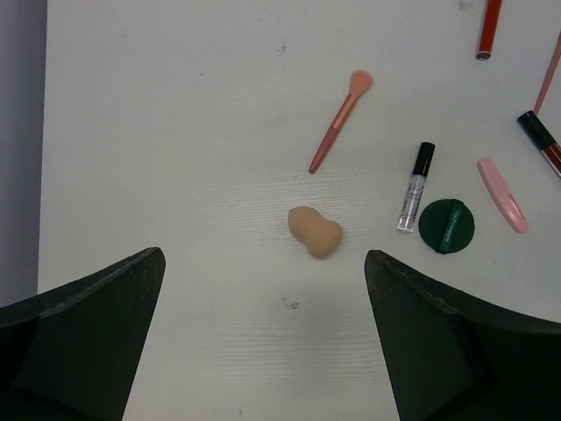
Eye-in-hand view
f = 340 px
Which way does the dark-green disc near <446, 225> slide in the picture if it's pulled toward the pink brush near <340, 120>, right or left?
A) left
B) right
A
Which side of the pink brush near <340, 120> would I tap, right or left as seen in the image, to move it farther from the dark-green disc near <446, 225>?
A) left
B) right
B
